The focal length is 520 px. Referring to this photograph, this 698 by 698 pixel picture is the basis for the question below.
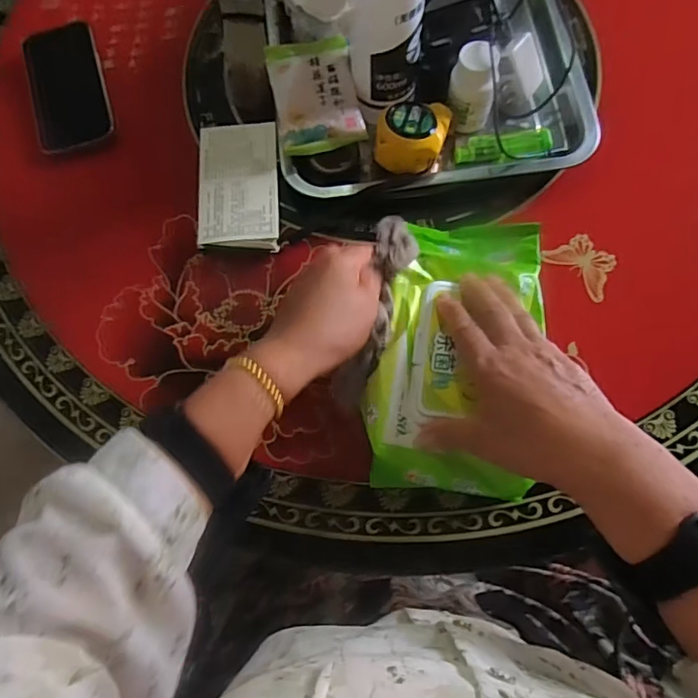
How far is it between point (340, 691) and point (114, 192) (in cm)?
54.0

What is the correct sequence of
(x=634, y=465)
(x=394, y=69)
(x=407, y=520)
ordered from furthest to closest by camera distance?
1. (x=394, y=69)
2. (x=407, y=520)
3. (x=634, y=465)

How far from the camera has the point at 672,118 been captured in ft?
1.73

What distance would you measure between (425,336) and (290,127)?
21.8cm

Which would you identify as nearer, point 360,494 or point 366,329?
point 366,329

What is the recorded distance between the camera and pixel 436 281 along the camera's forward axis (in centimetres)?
42.0

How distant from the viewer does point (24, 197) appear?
0.50 meters

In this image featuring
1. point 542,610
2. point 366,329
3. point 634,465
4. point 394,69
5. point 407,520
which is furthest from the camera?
point 542,610

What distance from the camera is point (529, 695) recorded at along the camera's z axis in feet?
0.76

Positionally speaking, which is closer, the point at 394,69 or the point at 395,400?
the point at 395,400

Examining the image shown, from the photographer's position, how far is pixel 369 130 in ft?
1.53

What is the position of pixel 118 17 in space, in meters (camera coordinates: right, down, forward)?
(-0.249, -0.358, 0.564)

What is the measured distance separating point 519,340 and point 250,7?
39.9cm

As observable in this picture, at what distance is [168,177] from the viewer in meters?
0.61

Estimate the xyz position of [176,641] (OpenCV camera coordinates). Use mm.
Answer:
(-98, 166, 297)

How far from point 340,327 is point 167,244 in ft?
0.75

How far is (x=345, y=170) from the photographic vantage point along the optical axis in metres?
0.48

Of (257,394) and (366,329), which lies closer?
(257,394)

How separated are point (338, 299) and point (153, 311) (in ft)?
0.67

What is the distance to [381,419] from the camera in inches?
14.91

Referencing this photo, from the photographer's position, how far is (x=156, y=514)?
0.882 ft

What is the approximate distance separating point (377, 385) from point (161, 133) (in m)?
0.40

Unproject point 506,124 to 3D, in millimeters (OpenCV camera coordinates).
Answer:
(150, -213, 495)
